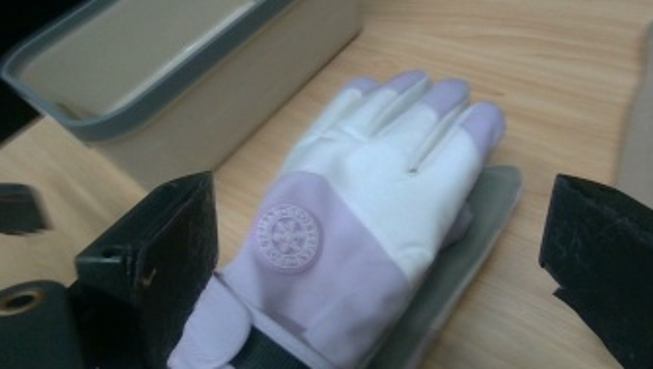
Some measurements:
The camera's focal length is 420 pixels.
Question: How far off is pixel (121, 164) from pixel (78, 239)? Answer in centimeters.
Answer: Estimated: 8.2 centimeters.

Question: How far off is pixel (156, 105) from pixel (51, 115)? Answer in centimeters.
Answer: Estimated: 7.1 centimeters.

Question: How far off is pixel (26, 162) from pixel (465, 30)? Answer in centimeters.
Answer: Estimated: 42.3 centimeters.

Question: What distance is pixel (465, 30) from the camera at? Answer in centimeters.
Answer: The camera is 35.5 centimeters from pixel (465, 30).

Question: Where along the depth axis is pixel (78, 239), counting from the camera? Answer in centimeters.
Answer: The depth is 32.1 centimeters.

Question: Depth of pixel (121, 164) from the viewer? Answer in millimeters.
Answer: Roughly 285 millimeters.

